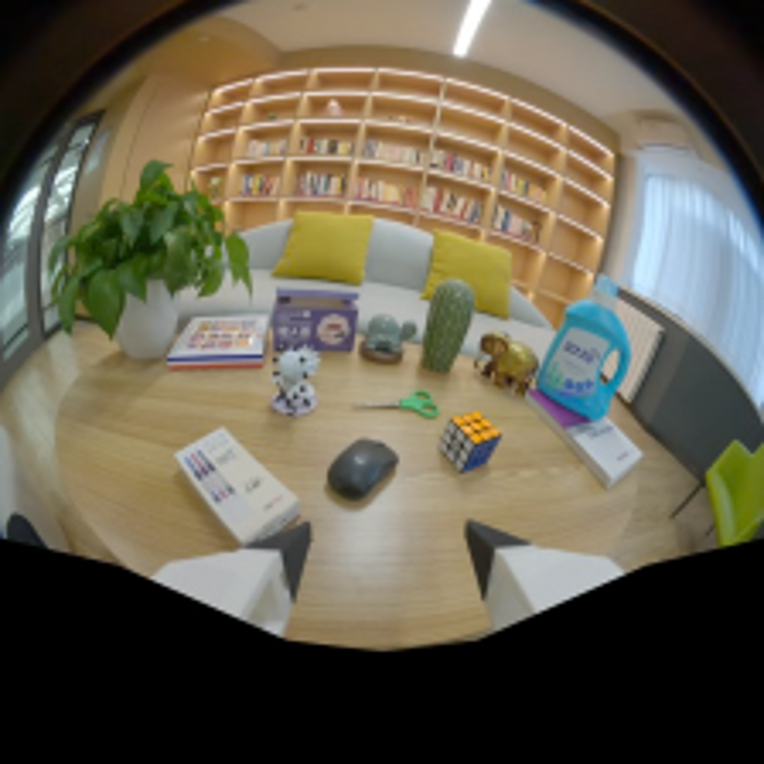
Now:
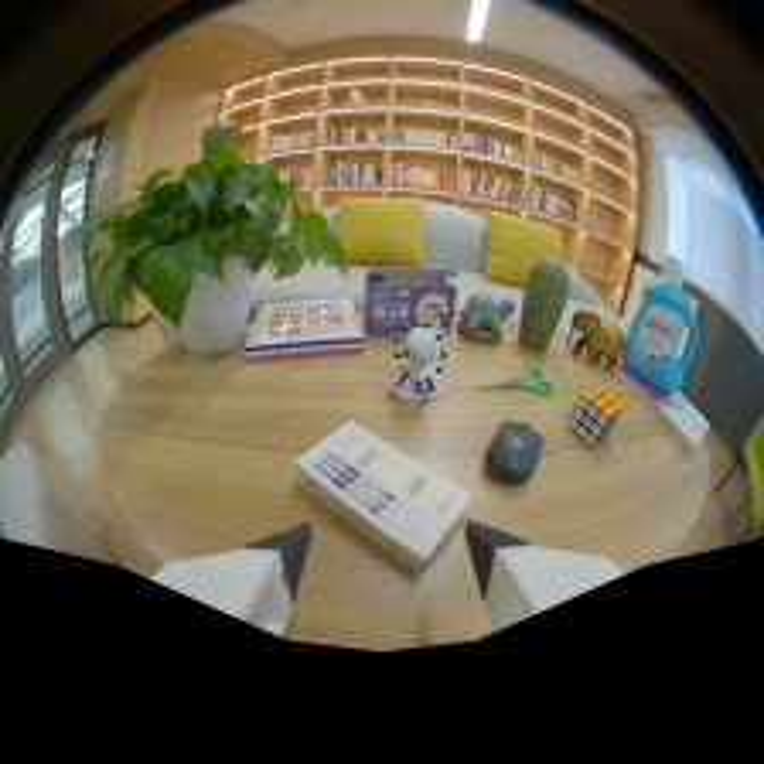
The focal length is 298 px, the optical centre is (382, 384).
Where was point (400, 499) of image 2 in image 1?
[237, 493]
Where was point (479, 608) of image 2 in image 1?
hidden
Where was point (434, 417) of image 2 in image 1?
[302, 430]
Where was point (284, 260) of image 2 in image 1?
[208, 281]
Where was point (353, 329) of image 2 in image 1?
[256, 345]
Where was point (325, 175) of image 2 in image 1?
[293, 185]
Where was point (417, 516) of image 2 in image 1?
[247, 509]
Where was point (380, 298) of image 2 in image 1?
[284, 318]
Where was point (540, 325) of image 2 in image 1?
[441, 348]
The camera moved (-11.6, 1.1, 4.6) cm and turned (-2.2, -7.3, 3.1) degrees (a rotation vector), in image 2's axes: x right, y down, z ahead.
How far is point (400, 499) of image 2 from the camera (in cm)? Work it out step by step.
In image 1: (237, 493)
Lens distortion: too large to triangulate
Depth by eye ≈ 22.6 cm
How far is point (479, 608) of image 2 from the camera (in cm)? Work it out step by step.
In image 1: hidden, so can't triangulate
Depth by eye ≈ 16.7 cm
